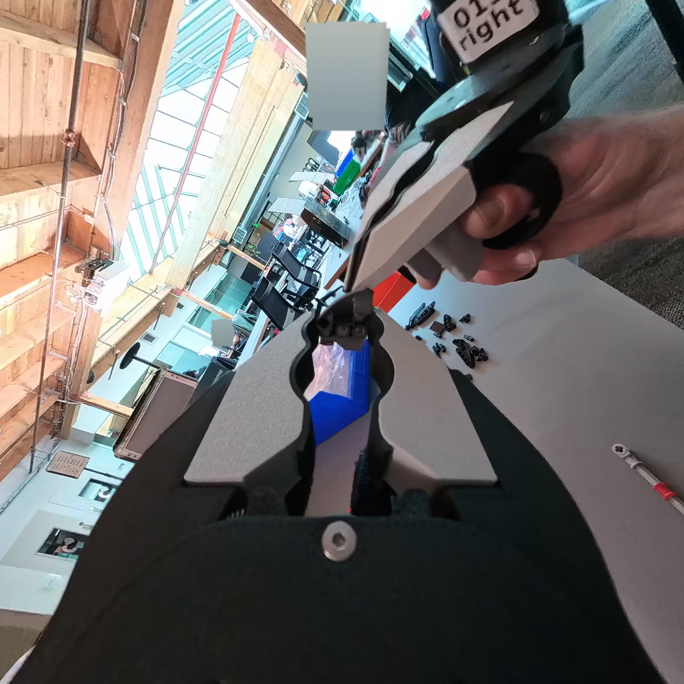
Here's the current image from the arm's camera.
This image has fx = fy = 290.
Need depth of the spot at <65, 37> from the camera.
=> 96.6 inches
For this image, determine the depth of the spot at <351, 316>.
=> 5.0 inches
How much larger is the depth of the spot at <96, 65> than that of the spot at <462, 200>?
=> 112.4 inches
